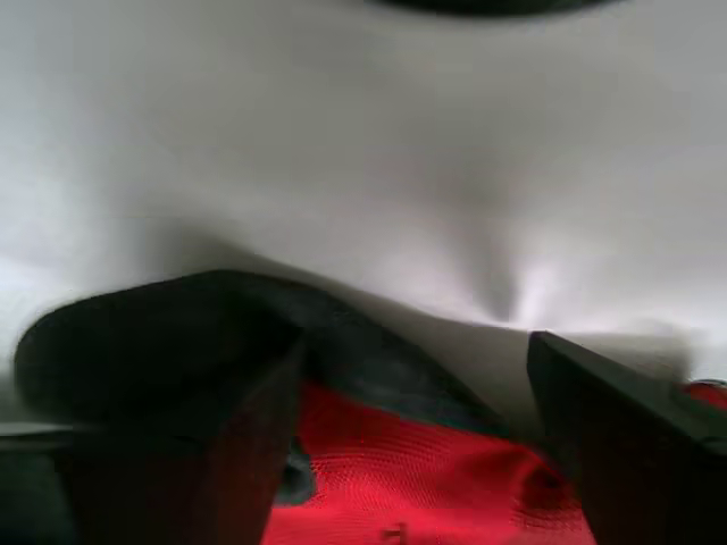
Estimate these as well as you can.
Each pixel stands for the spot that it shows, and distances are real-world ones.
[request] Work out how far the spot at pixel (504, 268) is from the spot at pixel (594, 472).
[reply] 47 millimetres.
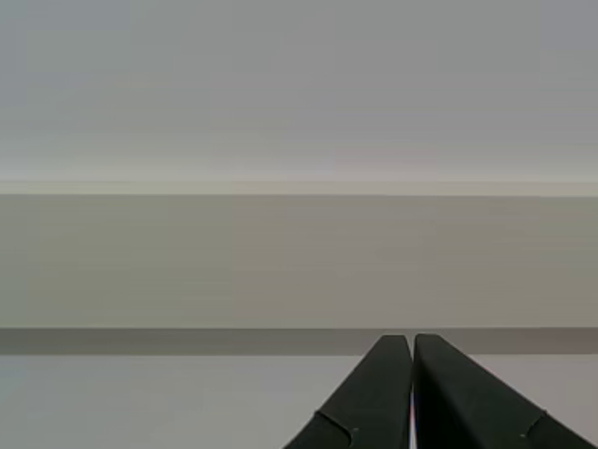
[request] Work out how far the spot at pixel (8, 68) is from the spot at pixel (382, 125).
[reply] 244 millimetres.
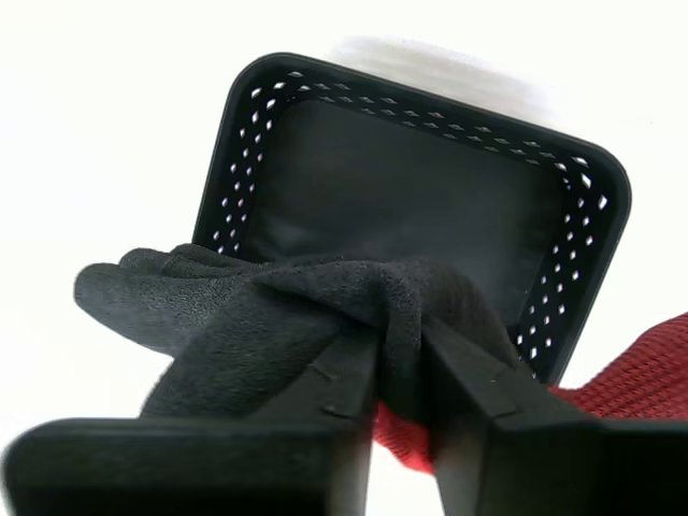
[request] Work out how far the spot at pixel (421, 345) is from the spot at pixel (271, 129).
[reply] 192 millimetres.
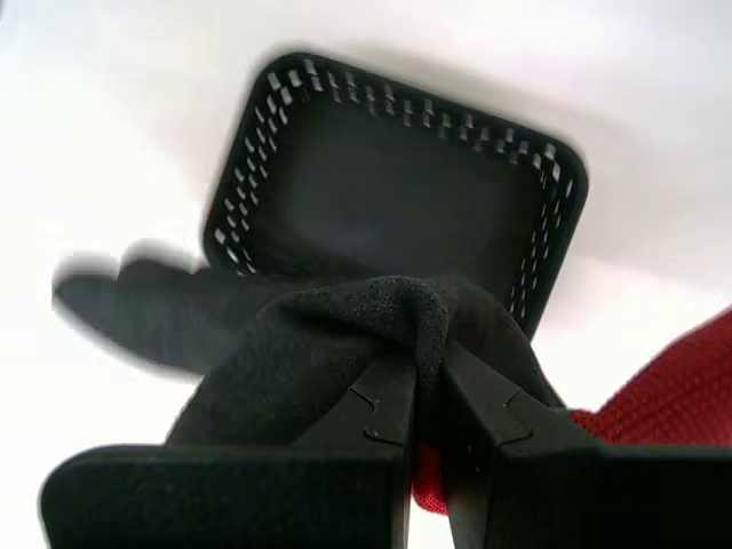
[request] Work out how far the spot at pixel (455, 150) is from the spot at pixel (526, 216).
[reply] 62 millimetres.
